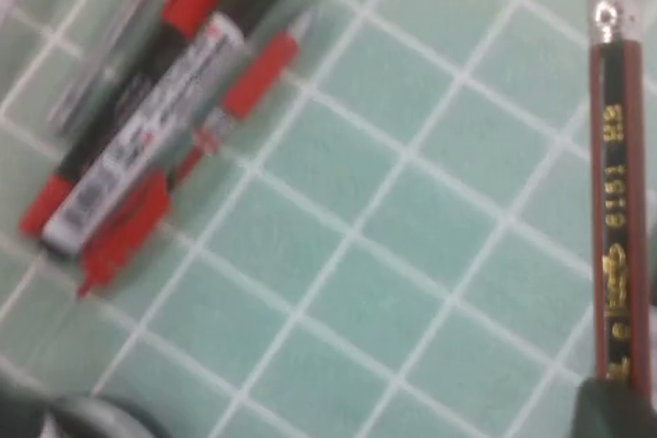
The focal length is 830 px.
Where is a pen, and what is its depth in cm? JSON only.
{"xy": [122, 237], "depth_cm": 34.8}
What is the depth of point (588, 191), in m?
0.360
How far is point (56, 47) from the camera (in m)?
0.368
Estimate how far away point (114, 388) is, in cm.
34.6
